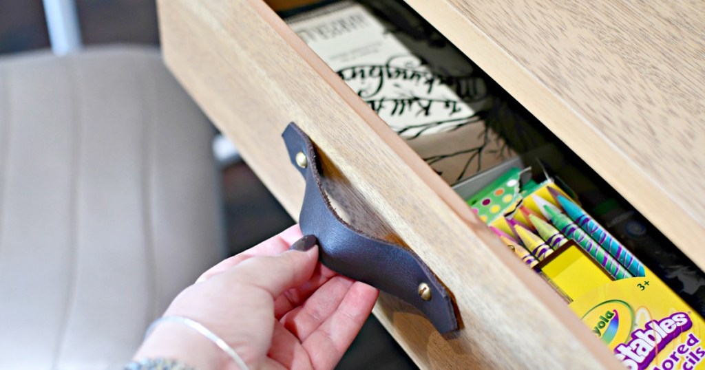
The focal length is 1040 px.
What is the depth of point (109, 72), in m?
0.837
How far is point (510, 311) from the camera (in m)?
0.488
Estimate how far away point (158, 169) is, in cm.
79.0
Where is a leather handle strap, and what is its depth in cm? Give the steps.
Pixel: (363, 247)
Endpoints: (282, 134), (448, 330)
Size in the image = sqrt((448 - 282)^2 + (330 - 134)^2) = 257 px
Physical size: about 13.9 cm
Distance from the camera = focal length * physical size / size in the image = 1040 * 13.9 / 257 = 56.2 cm
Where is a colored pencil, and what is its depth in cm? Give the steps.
Pixel: (585, 242)
Endpoints: (544, 205), (626, 278)
Size in the image = sqrt((626 - 544)^2 + (278 - 205)^2) = 110 px
Physical size: about 6.5 cm
Distance from the camera = focal length * physical size / size in the image = 1040 * 6.5 / 110 = 61.5 cm
